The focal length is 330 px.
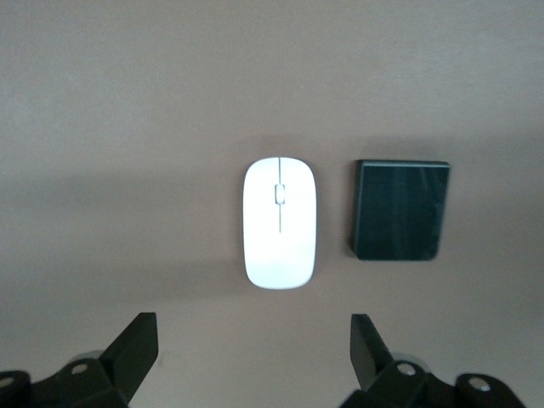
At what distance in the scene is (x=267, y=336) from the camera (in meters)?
0.308

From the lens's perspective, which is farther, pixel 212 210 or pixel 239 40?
pixel 212 210

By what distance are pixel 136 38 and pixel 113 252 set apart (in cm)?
17.4

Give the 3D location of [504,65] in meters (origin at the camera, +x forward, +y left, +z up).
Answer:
(0.254, -0.179, 0.111)

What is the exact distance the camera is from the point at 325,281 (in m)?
0.295

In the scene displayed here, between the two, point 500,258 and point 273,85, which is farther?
point 500,258

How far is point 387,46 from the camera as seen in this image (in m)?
0.249

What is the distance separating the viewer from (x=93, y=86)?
0.251 metres

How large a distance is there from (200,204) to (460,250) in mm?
231

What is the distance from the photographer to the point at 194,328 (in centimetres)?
30.4

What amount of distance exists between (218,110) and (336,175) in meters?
0.107

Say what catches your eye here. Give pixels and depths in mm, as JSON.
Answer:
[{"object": "mouse", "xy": [279, 223], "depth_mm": 256}]

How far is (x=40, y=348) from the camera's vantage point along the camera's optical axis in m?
0.306

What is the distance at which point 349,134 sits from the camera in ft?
0.868

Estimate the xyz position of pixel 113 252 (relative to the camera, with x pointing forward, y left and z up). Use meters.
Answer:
(0.285, 0.140, -0.038)

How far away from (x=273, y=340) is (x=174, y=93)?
0.233m

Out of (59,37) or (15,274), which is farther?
(15,274)

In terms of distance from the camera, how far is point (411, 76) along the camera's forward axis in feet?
0.836
